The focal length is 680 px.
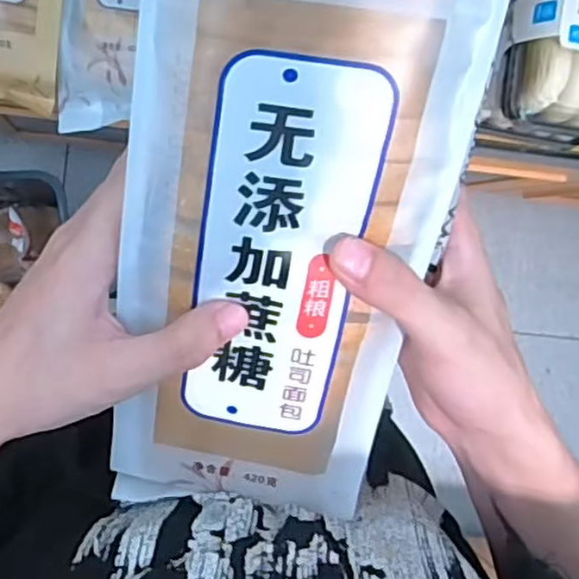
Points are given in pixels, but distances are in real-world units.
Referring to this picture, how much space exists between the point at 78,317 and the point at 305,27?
0.426ft

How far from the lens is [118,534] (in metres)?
0.298

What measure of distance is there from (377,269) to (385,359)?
0.050m

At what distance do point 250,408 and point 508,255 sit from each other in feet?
4.073

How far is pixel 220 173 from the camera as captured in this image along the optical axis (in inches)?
8.92

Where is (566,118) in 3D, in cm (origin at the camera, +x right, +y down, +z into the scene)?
(27.1, -17.5, 72.0)

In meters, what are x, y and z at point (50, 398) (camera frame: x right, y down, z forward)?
(-0.091, 0.040, 0.246)

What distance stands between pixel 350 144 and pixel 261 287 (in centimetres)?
6.1

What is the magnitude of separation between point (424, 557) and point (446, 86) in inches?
7.72

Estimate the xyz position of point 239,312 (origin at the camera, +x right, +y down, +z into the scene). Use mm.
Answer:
(-20, 8, 253)

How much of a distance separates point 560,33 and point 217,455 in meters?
0.570

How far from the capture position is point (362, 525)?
1.047 feet

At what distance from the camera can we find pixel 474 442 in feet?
0.989

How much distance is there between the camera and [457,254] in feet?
0.924

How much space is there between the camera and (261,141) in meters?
0.222

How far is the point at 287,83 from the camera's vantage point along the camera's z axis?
21.5cm

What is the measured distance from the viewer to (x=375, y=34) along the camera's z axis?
0.217 metres

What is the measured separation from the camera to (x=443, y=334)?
0.253 metres
